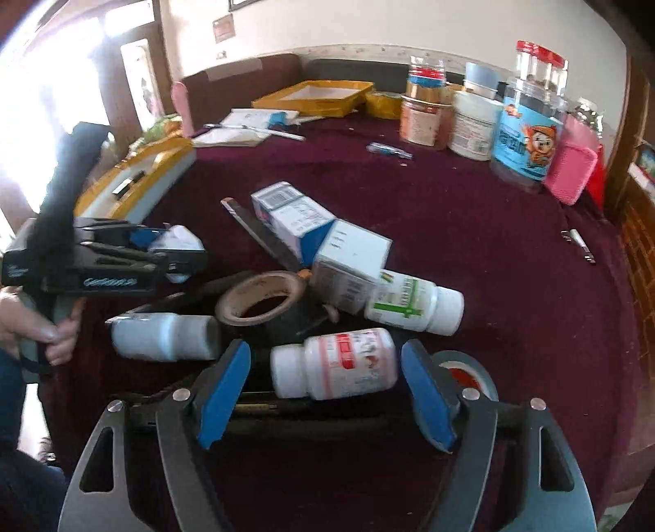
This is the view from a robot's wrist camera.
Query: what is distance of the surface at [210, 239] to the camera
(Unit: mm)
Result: 227 mm.
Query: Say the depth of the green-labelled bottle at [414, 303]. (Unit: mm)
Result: 138 mm.
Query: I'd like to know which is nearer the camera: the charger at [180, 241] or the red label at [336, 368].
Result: The red label.
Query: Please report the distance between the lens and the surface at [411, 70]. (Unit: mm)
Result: 273 mm.
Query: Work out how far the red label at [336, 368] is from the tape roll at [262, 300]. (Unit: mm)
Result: 84 mm.
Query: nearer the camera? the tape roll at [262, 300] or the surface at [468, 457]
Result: The surface at [468, 457].
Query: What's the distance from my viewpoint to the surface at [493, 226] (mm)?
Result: 223 mm.
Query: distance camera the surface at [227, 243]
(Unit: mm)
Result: 221 mm.
